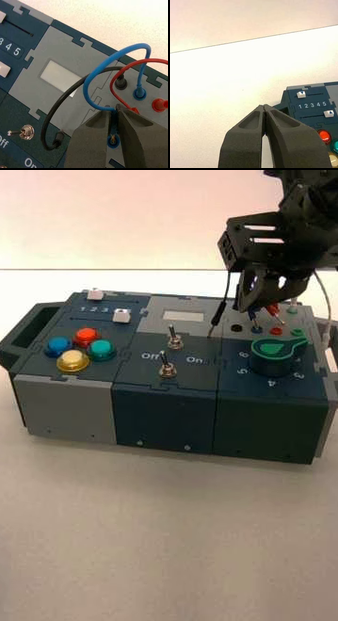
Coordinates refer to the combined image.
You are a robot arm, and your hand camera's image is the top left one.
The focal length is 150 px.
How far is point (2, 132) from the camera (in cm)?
17.5
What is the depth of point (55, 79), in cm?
17.6
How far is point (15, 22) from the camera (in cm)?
19.5
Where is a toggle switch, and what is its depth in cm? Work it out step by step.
Pixel: (25, 132)
Opposite edges: (7, 132), (34, 132)
Apparent size = 34 - 7 = 27 px
Physical size: about 2.7 cm
Depth = focal length * physical size / apparent size = 150 * 2.7 / 27 = 15.0 cm
